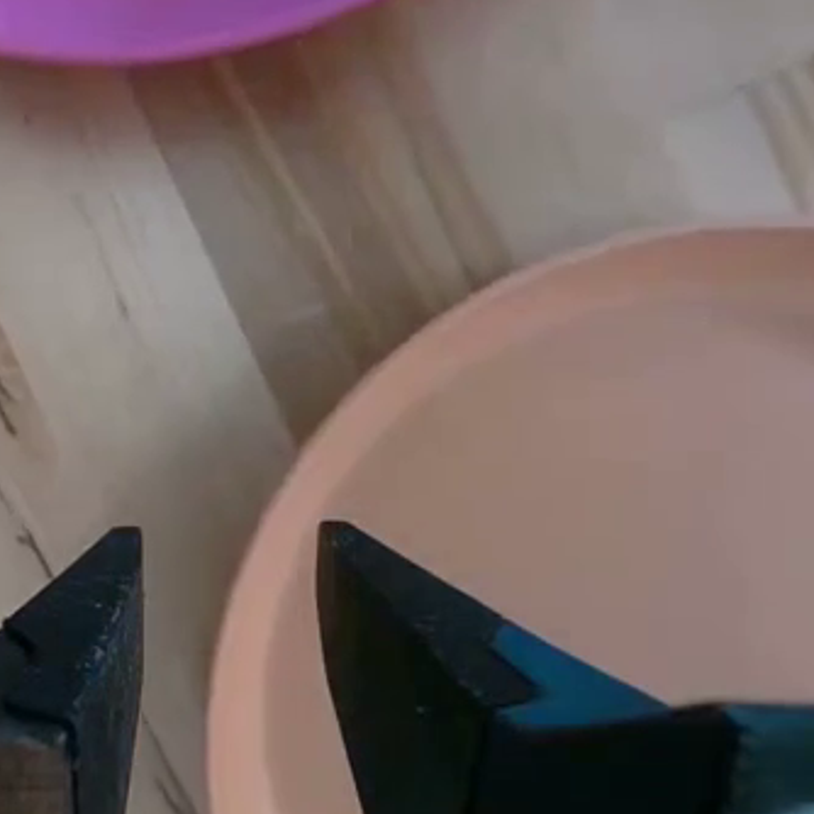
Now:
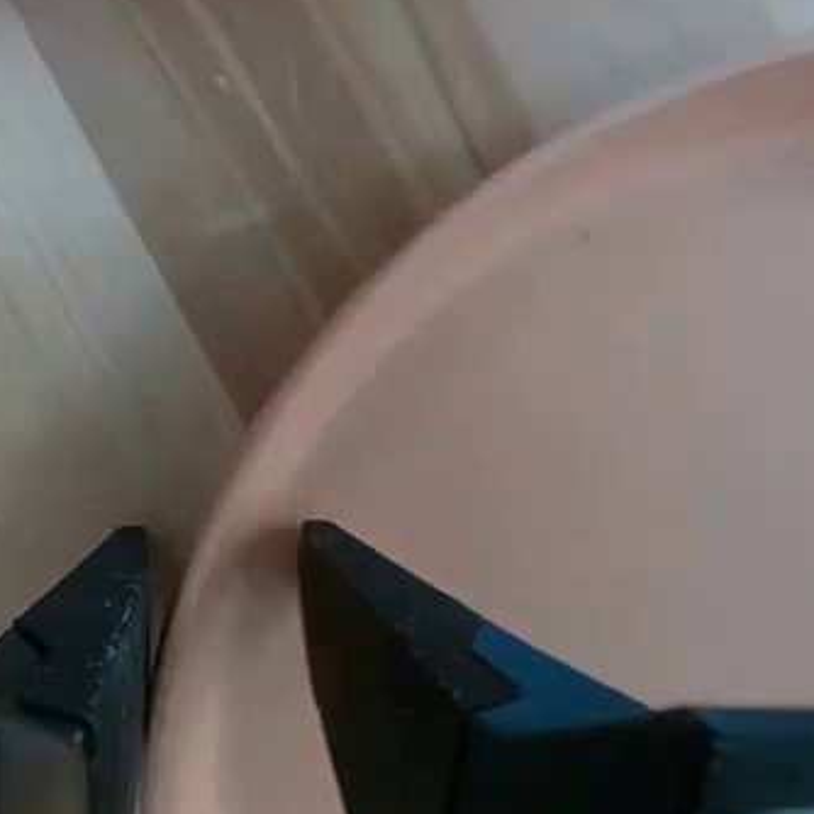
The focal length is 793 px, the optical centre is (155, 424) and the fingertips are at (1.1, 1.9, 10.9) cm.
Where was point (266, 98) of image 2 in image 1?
[328, 233]
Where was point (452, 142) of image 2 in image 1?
[453, 267]
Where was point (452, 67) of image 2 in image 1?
[455, 218]
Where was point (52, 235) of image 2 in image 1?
[179, 317]
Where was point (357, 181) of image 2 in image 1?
[385, 290]
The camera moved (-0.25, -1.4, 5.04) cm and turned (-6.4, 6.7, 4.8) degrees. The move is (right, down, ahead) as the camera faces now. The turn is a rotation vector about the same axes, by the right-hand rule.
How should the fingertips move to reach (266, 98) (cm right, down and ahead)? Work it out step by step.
In image 1: (328, 233)
Lens distortion: small
Without the rotation = (328, 233) rotated by (6.4, -6.7, -4.8) degrees = (217, 130)
Parallax in x = 217 - 266 = -49 px
Pixels from centre = 217 - 155 = 62 px
Depth = (focal length × move right - pixels from centre × move ahead) / parallax = (793 × (-0.25) - 62 × 5.04) / (-49) = (-198.25 - 312.48) / (-49) = -510.73 / (-49) = 10.4 cm
Right of the camera = (x - centre x) × depth / focal length = (266 - 155) × 10.4 / 793 = 1.5 cm
Down from the camera = (y - centre y) × depth / focal length = (98 - 424) × 10.4 / 793 = -4.3 cm
From the fingertips = (right, down, depth) - fingertips = (1.5, -4.3, 10.4) - (1.1, 1.9, 10.9) = (0.4, -6.2, -0.5) cm
If I closed now, would that point be between the fingertips? no
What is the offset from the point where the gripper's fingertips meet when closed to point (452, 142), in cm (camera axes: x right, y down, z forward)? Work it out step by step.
In image 1: (453, 267)
Lens distortion: small
Without the rotation = (453, 267) rotated by (6.4, -6.7, -4.8) degrees = (341, 159)
Parallax in x = 341 - 452 = -111 px
Pixels from centre = 341 - 155 = 186 px
Depth = (focal length × move right - pixels from centre × move ahead) / parallax = (793 × (-0.25) - 186 × 5.04) / (-111) = (-198.25 - 937.44) / (-111) = -1135.69 / (-111) = 10.2 cm
Right of the camera = (x - centre x) × depth / focal length = (452 - 155) × 10.2 / 793 = 3.8 cm
Down from the camera = (y - centre y) × depth / focal length = (142 - 424) × 10.2 / 793 = -3.6 cm
From the fingertips = (right, down, depth) - fingertips = (3.8, -3.6, 10.2) - (1.1, 1.9, 10.9) = (2.7, -5.5, -0.7) cm
If I closed now, would that point be between the fingertips? no
